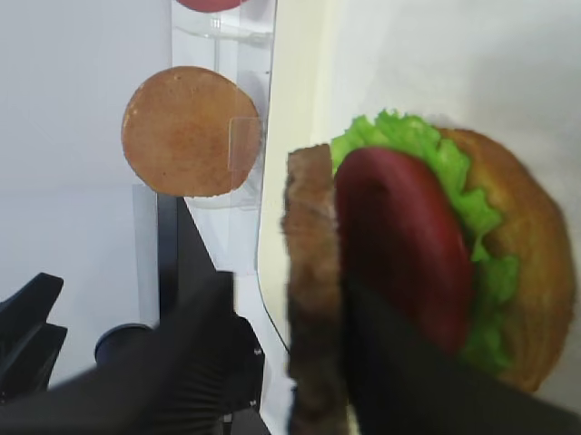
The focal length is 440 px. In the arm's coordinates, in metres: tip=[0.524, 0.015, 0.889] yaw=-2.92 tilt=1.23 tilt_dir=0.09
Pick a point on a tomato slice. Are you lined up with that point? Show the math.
Tomato slice: pixel (404, 246)
Where the gripper would land, going straight down: (407, 276)
Gap right in the image ≈ -0.002 m
Gap up in the image ≈ 0.009 m
Image right, in the arm's axes = (cos(yaw), sin(yaw)) = (cos(-2.92), sin(-2.92)) = (-0.976, -0.220)
Image up, in the arm's axes = (-sin(yaw), cos(yaw)) = (0.220, -0.976)
Move = gap right × image right + gap up × image up = -0.002 × (-0.976, -0.220) + 0.009 × (0.220, -0.976) = (0.004, -0.008) m
Target = tip + move = (0.524, 0.015) + (0.004, -0.008) = (0.528, 0.007) m
Distance to move = √(0.004² + (-0.008)²) = 0.009 m
Lined up (within 0.02 m)? 0.009 < 0.02, so yes
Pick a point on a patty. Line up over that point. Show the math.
Patty: pixel (313, 300)
Where the gripper would land, going straight down: (407, 276)
Gap right in the image ≈ 0.018 m, after correcting for the viewing angle (in raw pixels, the point is left of the landing spot)
Gap up in the image ≈ 0.007 m, after correcting for the viewing angle (in raw pixels, the point is below the landing spot)
Image right, in the arm's axes = (cos(yaw), sin(yaw)) = (cos(-2.92), sin(-2.92)) = (-0.976, -0.220)
Image up, in the arm's axes = (-sin(yaw), cos(yaw)) = (0.220, -0.976)
Move = gap right × image right + gap up × image up = 0.018 × (-0.976, -0.220) + 0.007 × (0.220, -0.976) = (-0.016, -0.011) m
Target = tip + move = (0.524, 0.015) + (-0.016, -0.011) = (0.508, 0.004) m
Distance to move = √((-0.016)² + (-0.011)²) = 0.019 m
Lined up to begin with (within 0.02 m)? 0.019 < 0.02, so yes
